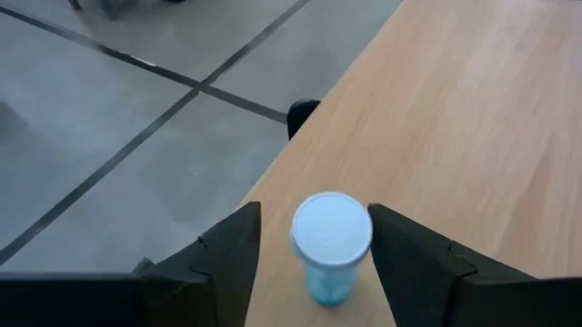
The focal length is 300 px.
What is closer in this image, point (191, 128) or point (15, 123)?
point (191, 128)

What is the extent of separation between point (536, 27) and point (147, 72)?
226.9 centimetres

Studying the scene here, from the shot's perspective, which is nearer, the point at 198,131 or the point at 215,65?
the point at 198,131

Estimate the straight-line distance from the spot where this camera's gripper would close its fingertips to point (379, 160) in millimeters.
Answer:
86

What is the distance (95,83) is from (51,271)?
1356mm

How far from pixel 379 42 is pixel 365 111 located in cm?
9.1

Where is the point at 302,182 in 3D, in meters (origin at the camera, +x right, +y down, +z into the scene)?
(0.005, 0.009, 0.176)

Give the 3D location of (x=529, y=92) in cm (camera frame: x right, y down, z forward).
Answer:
(16.5, -5.2, 20.3)

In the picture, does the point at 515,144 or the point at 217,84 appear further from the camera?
the point at 217,84

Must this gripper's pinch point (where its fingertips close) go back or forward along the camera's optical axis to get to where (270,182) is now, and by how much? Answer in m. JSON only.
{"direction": "forward", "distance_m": 0.069}

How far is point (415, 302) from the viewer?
0.245 feet

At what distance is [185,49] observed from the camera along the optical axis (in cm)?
221.3

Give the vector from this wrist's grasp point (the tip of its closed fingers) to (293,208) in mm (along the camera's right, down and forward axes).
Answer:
(-10, 5, 56)

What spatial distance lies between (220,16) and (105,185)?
67.63 inches

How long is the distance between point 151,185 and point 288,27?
1.56m

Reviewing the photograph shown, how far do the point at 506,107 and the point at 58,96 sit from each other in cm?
253.1

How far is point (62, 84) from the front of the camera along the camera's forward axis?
2.07 metres

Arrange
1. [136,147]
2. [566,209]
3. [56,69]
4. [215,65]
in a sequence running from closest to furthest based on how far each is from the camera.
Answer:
[566,209], [136,147], [215,65], [56,69]

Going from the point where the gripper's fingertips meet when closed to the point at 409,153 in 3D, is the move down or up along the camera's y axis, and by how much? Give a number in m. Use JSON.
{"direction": "up", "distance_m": 0.027}

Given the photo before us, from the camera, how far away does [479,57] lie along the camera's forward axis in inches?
9.10

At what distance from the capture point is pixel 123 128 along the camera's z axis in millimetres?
1735

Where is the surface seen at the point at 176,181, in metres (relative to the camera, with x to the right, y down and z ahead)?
(-0.579, 0.075, 1.466)

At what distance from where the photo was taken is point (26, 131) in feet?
5.89

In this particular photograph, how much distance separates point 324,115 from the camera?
20.9 cm

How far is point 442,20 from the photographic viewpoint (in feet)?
0.89

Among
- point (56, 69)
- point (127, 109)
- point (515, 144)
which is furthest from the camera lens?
point (56, 69)

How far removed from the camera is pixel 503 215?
15.1 cm
